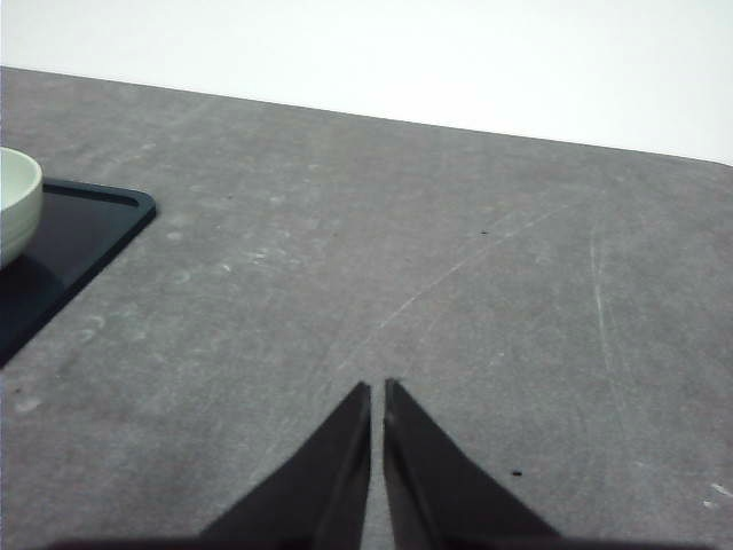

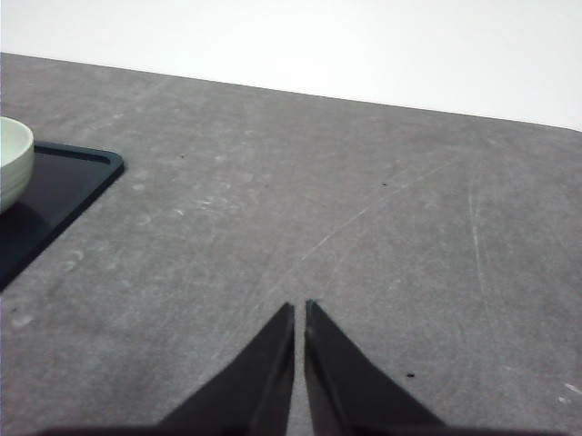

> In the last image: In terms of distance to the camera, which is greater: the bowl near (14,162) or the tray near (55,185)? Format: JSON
{"answer": "tray"}
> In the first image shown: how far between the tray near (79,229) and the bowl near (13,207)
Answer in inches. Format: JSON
{"answer_in": 3.7}
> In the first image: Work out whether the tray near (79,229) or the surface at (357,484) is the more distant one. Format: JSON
{"answer": "tray near (79,229)"}
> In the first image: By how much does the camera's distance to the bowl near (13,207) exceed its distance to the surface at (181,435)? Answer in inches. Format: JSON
{"answer_in": 1.5}
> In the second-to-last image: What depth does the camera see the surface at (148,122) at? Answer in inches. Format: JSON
{"answer_in": 23.1}
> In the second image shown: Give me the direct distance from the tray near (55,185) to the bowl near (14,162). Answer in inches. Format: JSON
{"answer_in": 3.5}
